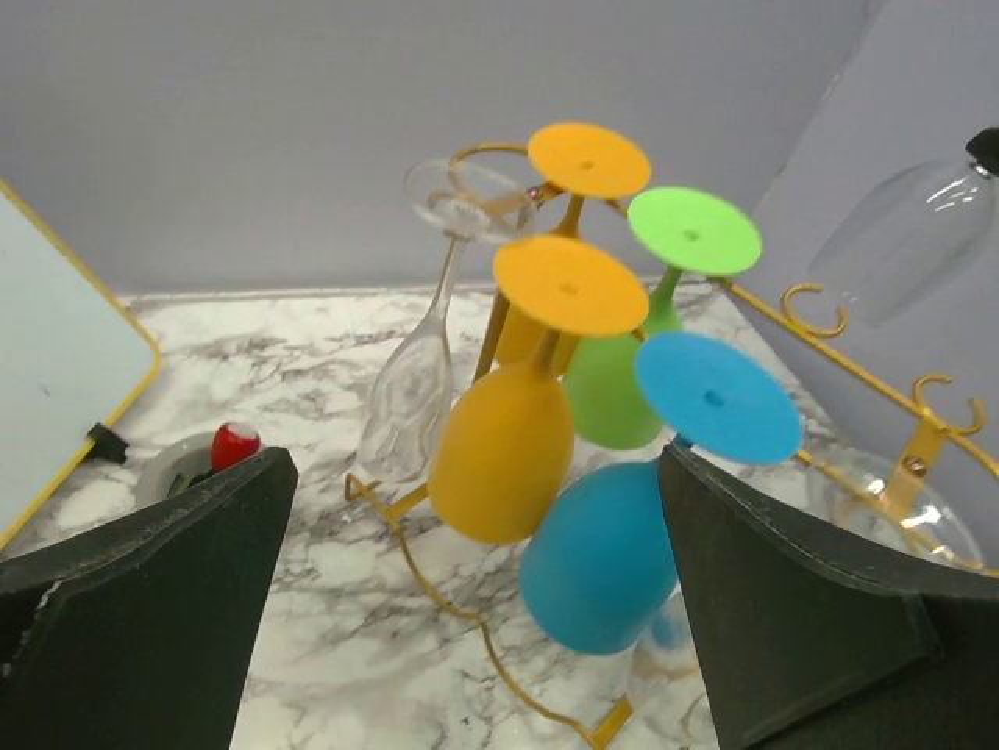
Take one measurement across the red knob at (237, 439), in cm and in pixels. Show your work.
Real size ~ 3.8 cm
Endpoints: (211, 453), (255, 430)
Apparent size = sqrt((255 - 211)**2 + (453 - 430)**2) = 50 px
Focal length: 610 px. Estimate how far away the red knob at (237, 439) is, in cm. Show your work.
Distance = focal length * real size / apparent size = 610 * 3.8 / 50 = 46.4 cm
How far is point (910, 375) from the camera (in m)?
0.76
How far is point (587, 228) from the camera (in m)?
0.84
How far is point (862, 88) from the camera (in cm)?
76.7
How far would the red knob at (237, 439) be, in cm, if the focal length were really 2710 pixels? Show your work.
Distance = focal length * real size / apparent size = 2710 * 3.8 / 50 = 206.0 cm
